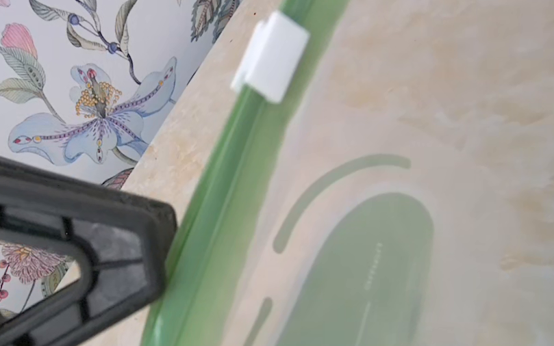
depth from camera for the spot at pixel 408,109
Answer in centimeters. 39 cm.
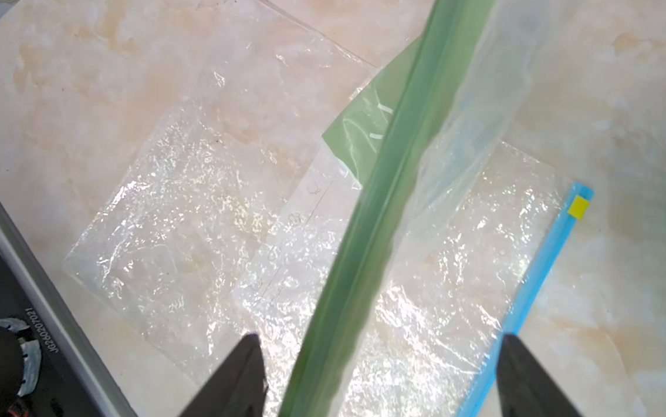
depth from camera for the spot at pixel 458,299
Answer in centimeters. 29 cm.
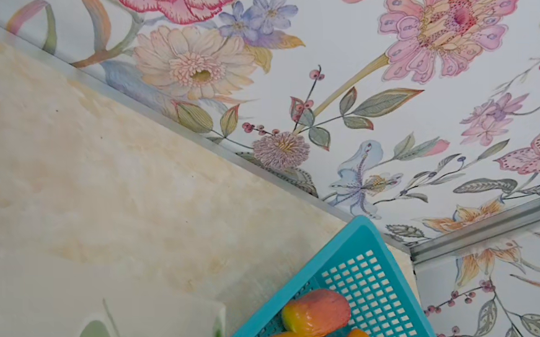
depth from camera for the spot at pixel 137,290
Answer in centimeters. 38 cm.
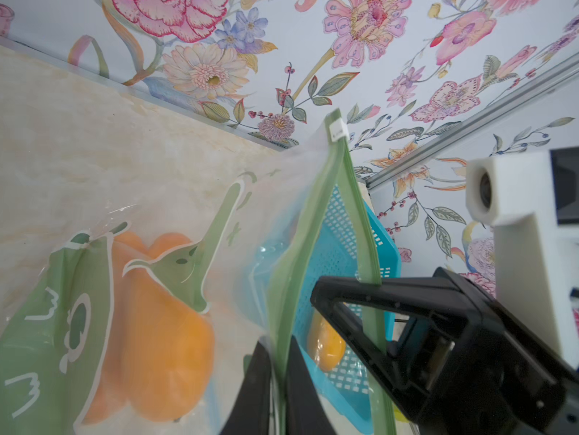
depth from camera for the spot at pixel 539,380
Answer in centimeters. 10 cm.
